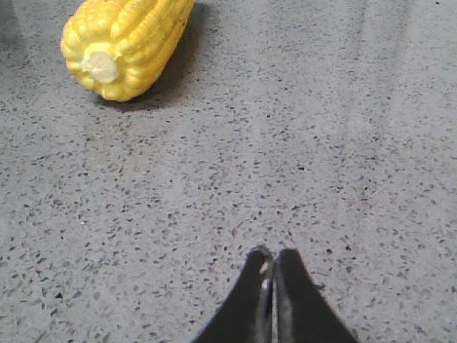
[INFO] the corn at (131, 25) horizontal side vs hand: left
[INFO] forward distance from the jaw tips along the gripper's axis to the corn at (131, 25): 141 mm
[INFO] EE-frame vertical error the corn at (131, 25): up by 48 mm
